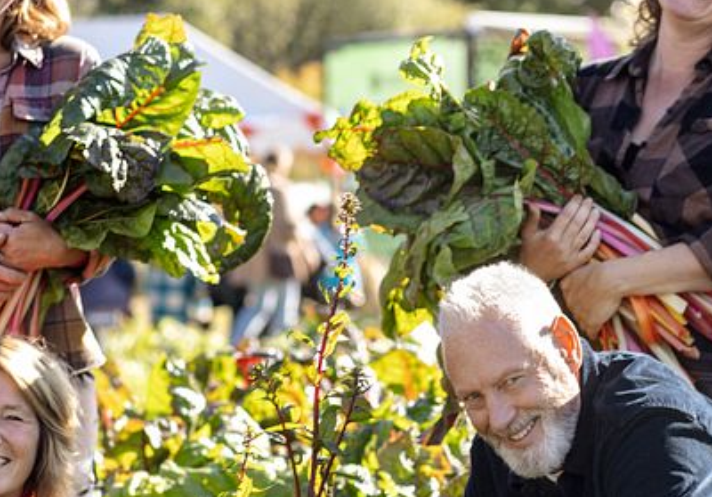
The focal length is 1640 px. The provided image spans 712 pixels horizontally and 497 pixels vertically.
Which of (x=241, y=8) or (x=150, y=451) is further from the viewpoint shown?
(x=241, y=8)

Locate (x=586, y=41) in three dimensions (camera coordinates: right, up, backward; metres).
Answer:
(1.69, 1.51, -12.01)

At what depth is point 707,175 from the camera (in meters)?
3.39

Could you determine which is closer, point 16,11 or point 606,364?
point 606,364

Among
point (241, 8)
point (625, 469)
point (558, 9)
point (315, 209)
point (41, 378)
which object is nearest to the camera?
point (625, 469)

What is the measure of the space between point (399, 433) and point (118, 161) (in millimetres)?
1033

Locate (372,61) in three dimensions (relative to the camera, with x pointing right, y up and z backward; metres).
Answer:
(0.13, 1.40, -12.29)

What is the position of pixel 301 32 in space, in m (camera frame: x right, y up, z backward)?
(-1.55, 6.14, -46.60)

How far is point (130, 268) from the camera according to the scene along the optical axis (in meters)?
10.5

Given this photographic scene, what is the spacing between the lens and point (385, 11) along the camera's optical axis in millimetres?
46942

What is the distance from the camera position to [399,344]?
14.5 feet

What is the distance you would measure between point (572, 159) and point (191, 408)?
132 cm

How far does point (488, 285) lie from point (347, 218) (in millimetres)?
275

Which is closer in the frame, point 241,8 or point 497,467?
point 497,467

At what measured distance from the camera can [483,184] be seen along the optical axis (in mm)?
3359

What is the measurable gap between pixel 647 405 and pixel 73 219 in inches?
53.0

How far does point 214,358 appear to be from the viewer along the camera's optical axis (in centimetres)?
466

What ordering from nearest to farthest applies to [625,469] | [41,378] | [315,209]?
[625,469], [41,378], [315,209]

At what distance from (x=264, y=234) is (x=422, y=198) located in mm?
415

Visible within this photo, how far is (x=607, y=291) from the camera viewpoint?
331 centimetres

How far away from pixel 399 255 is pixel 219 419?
1.04 meters

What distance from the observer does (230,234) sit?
3.64 m

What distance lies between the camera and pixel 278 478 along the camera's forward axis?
11.5ft
